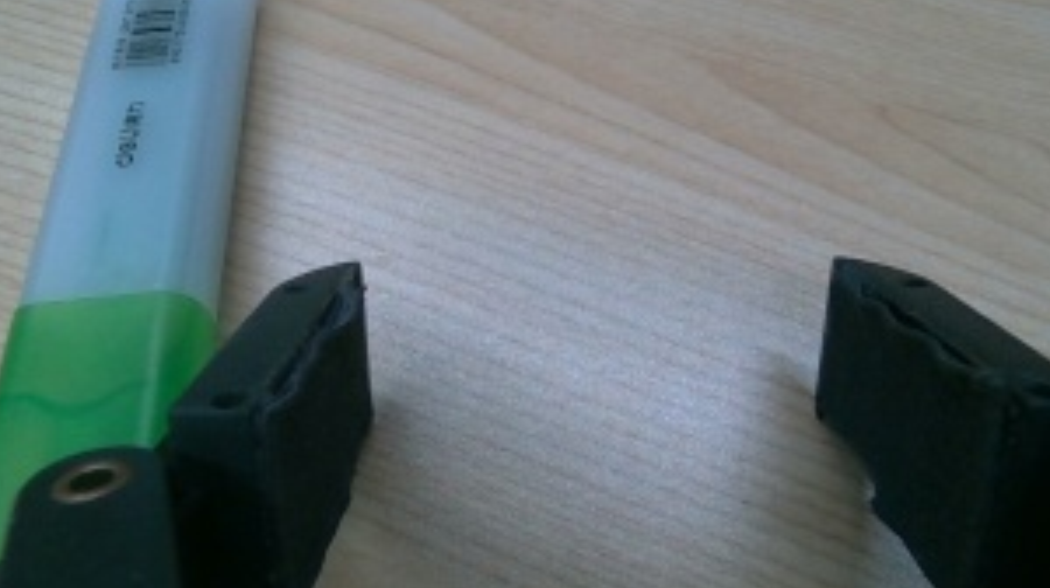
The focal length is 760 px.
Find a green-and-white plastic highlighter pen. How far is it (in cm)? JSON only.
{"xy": [113, 341], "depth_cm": 9.7}
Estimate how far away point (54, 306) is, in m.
0.100
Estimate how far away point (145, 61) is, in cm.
12.3
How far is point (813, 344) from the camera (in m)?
0.114
